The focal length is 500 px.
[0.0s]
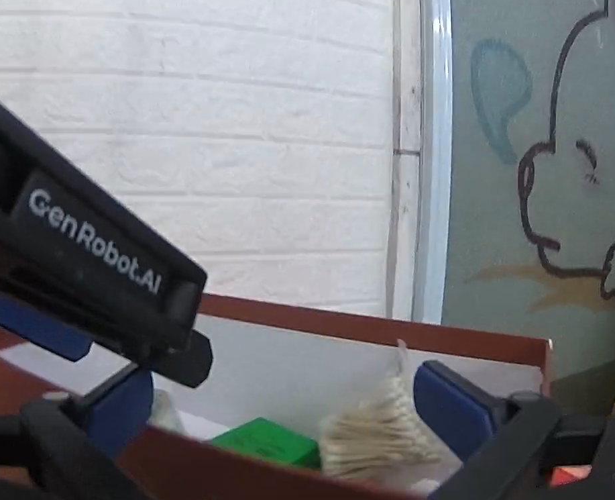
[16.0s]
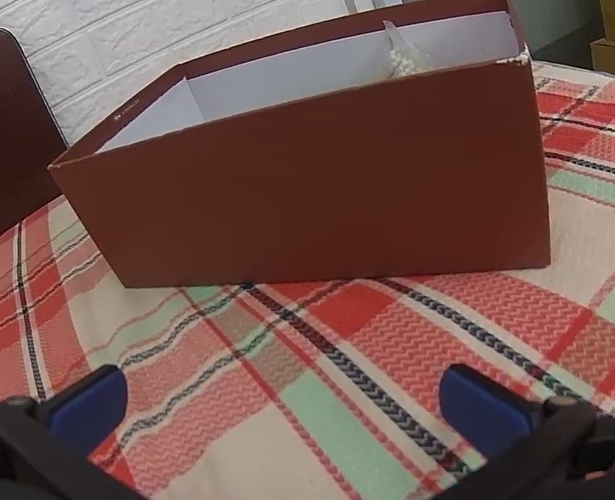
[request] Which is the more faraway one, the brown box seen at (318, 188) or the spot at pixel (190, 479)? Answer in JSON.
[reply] {"answer": "brown box seen at (318, 188)"}
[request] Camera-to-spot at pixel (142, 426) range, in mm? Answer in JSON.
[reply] {"answer_mm": 220}
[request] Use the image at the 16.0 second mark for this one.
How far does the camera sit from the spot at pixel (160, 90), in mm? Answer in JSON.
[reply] {"answer_mm": 378}
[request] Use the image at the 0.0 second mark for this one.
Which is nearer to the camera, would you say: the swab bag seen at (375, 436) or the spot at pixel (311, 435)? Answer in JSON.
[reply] {"answer": "swab bag seen at (375, 436)"}
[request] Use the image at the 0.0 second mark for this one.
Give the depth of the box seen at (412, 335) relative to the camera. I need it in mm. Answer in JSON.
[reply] {"answer_mm": 289}
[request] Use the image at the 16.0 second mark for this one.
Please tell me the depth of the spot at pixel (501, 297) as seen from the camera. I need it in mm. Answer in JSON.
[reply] {"answer_mm": 210}
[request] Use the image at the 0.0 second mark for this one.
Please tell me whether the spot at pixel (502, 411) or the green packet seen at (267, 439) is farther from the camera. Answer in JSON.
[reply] {"answer": "green packet seen at (267, 439)"}
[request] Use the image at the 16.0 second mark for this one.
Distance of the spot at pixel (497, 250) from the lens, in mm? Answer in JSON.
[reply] {"answer_mm": 219}
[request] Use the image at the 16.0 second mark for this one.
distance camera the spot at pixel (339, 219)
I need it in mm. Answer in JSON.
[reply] {"answer_mm": 236}
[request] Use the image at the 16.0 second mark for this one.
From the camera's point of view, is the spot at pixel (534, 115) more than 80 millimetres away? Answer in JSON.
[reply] {"answer": true}
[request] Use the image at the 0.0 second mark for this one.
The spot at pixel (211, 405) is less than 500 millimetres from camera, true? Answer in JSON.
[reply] {"answer": true}
